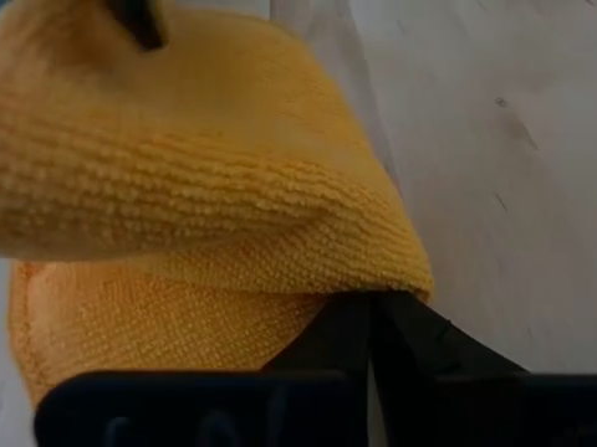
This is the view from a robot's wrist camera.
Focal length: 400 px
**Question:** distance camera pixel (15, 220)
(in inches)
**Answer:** Its depth is about 2.9 inches.

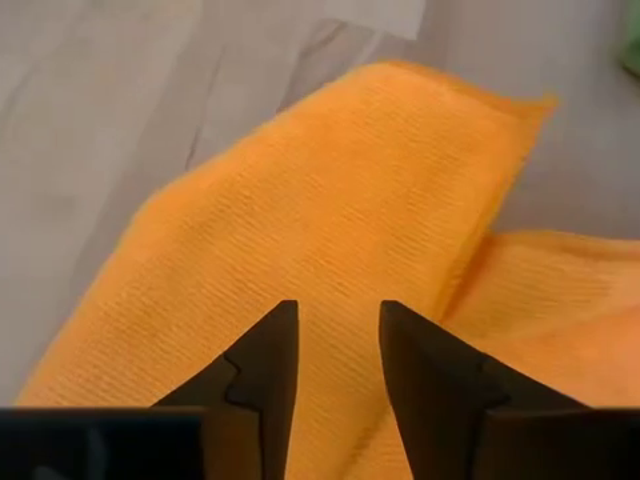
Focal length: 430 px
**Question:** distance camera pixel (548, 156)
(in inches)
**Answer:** Its depth is about 7.2 inches.

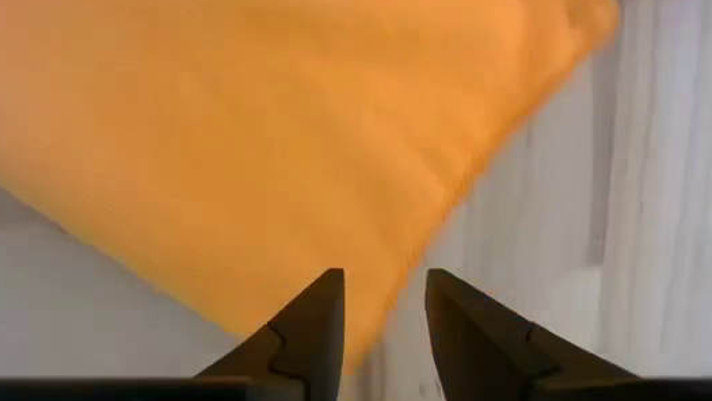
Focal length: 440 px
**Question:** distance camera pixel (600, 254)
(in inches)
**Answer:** Its depth is about 9.2 inches.

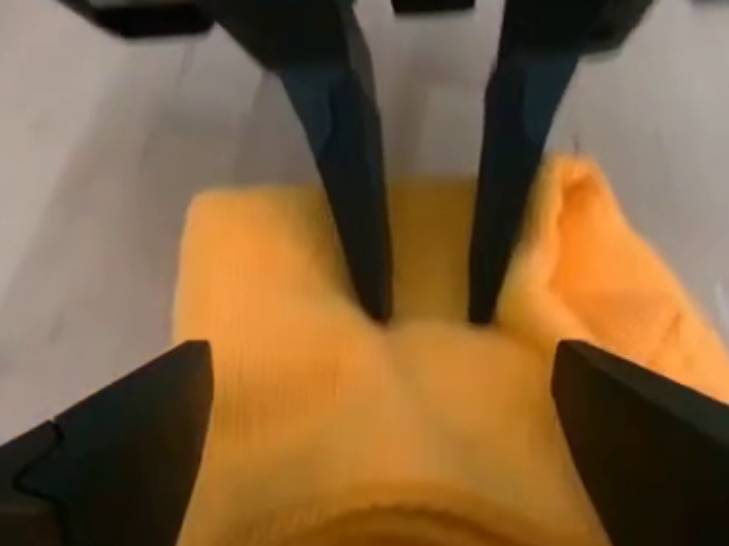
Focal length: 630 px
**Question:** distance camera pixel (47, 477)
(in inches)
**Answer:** Its depth is about 2.3 inches.

